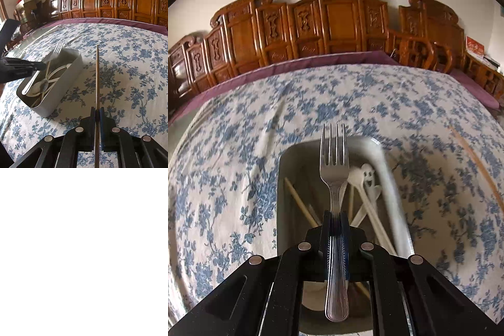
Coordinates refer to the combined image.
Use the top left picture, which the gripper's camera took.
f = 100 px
(1) What's the z-distance of the spot at pixel (103, 81) from the camera? Roughly is fine.
Solution: ~26 cm
(2) distance camera the spot at pixel (40, 41)
Roughly is fine.
Solution: ~58 cm
(3) what depth is the tablecloth seen at (154, 81) at
Roughly is fine.
Solution: ~23 cm
(4) How much distance separates the camera from the spot at pixel (64, 104)? Roughly is fine.
Solution: ~24 cm
